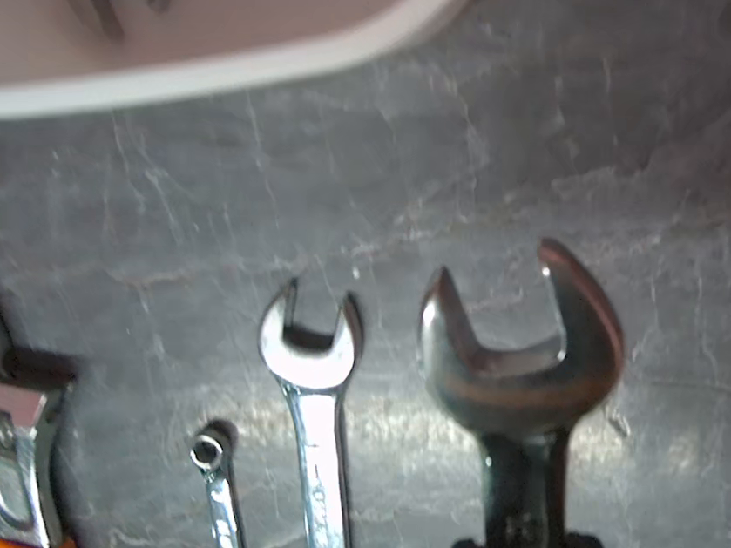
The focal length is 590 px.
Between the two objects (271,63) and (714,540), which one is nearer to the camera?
(271,63)

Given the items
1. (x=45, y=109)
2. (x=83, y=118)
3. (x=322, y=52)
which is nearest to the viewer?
(x=322, y=52)

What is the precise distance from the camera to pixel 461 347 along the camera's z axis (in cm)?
8.9

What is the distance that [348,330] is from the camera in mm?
200

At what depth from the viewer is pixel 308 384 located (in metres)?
0.210

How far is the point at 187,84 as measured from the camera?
0.132 m

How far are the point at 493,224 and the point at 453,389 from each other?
0.105m

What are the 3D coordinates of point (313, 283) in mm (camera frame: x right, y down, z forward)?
(-15, 3, 206)

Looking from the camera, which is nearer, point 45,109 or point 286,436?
point 45,109

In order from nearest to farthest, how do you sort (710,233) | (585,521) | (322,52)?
(322,52)
(710,233)
(585,521)

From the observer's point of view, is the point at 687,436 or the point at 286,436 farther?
the point at 286,436

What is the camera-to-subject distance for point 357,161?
194mm

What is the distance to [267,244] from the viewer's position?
0.684 ft

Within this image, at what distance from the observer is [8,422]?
23.7 centimetres

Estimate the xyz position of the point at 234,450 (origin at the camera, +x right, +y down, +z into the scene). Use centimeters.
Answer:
(-4.2, 5.7, 22.7)

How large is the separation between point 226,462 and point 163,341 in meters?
0.044

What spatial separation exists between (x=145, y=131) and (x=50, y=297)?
6.5 centimetres

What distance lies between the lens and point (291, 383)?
212 mm

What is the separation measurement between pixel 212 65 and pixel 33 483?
17.2 cm

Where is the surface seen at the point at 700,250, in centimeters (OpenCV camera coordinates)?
(10.5, -0.7, 16.6)

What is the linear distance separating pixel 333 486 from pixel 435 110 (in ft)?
0.406

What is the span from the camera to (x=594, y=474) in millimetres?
189

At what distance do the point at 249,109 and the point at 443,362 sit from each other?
0.137 metres
